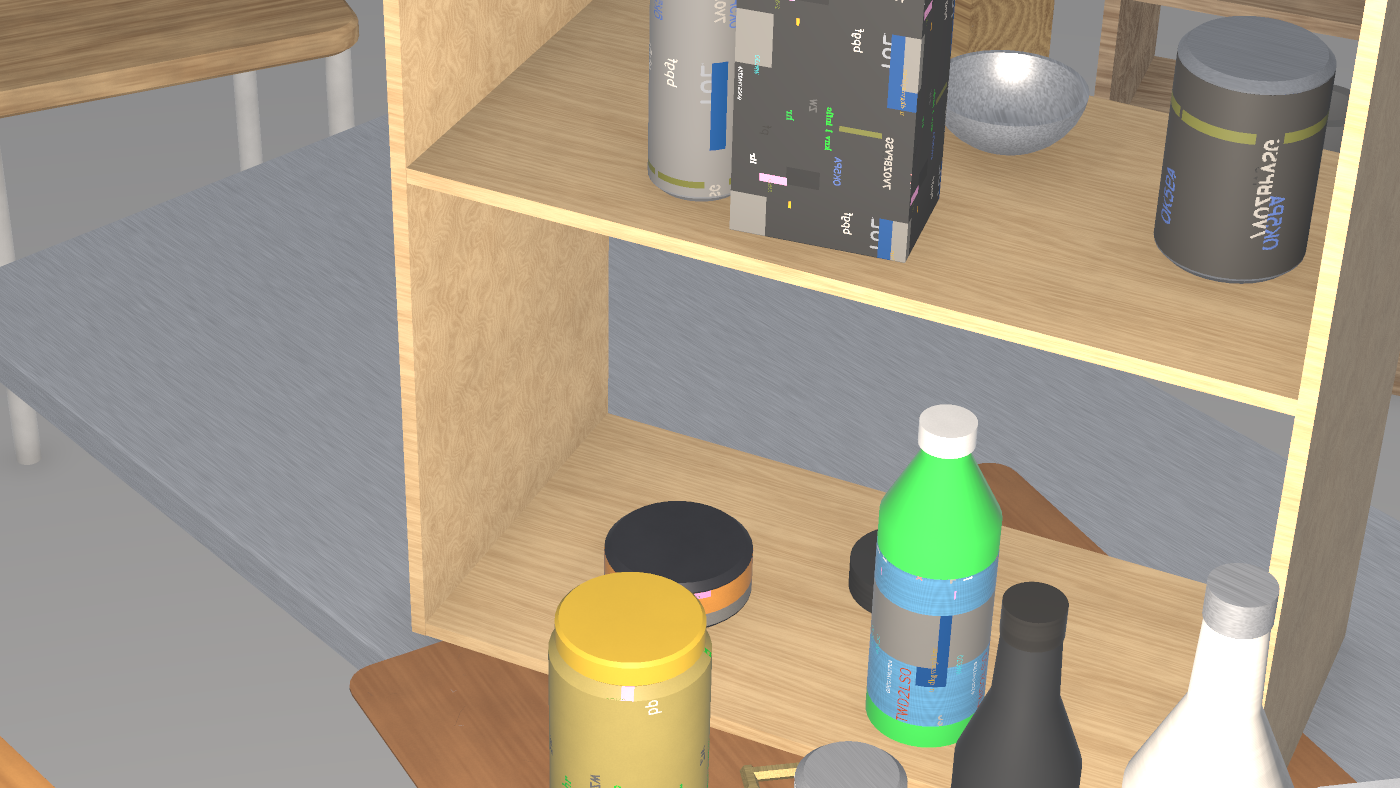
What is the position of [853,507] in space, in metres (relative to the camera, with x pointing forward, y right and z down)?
(1.720, 0.092, 0.068)

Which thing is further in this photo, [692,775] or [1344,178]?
[692,775]

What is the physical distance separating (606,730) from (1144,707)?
334 mm

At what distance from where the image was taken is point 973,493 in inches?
57.79

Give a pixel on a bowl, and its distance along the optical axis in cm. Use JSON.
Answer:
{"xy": [1012, 100], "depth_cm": 150.9}

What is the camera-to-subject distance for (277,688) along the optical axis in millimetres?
2848

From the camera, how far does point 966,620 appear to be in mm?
1497

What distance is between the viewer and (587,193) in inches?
56.53

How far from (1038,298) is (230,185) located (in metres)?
0.84

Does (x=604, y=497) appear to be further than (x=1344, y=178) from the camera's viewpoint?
Yes

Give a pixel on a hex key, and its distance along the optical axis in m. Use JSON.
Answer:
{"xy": [766, 773], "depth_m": 1.527}

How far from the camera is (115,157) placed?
3.71m

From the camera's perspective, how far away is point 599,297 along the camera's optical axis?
5.690 feet

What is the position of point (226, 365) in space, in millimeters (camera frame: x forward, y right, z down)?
(1849, -306, -18)

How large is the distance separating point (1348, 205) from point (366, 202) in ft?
3.09

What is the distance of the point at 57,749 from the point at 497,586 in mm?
1248

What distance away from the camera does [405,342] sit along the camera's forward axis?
4.969 feet

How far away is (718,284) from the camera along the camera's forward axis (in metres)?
1.94

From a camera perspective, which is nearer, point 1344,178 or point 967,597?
point 1344,178
